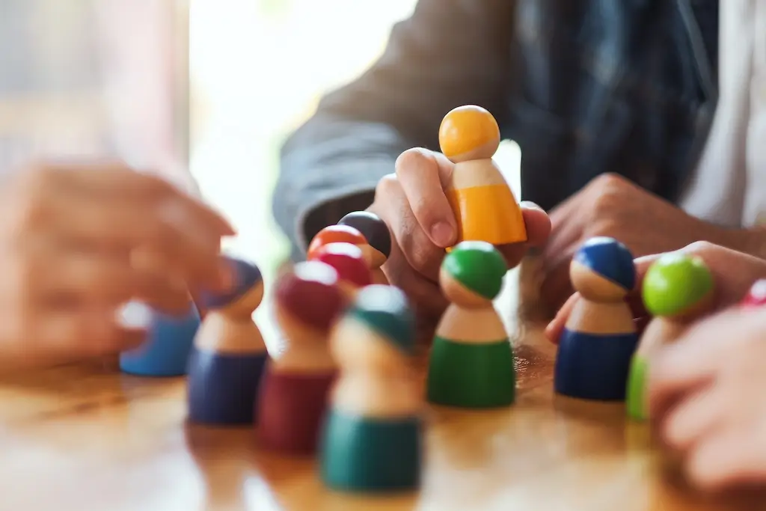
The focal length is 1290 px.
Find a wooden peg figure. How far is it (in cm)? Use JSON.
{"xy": [374, 398], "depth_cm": 40.6}
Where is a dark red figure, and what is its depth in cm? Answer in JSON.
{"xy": [300, 360], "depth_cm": 44.2}
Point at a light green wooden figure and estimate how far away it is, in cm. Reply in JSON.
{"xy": [670, 313], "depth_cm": 48.4}
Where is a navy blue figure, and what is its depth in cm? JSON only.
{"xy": [228, 354], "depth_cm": 47.1}
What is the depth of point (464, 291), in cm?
49.3
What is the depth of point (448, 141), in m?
0.575
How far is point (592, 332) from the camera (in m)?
0.515
